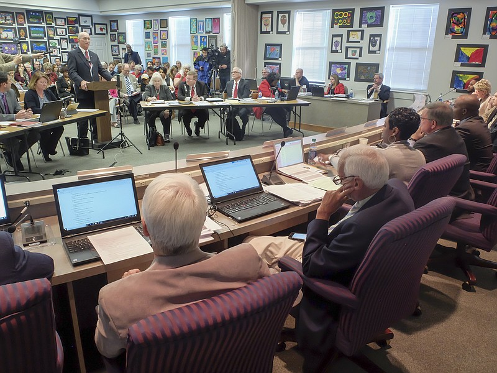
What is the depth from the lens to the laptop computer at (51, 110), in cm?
489.5
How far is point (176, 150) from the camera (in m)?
2.26
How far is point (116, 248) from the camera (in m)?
1.87
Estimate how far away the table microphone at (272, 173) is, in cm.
286.9
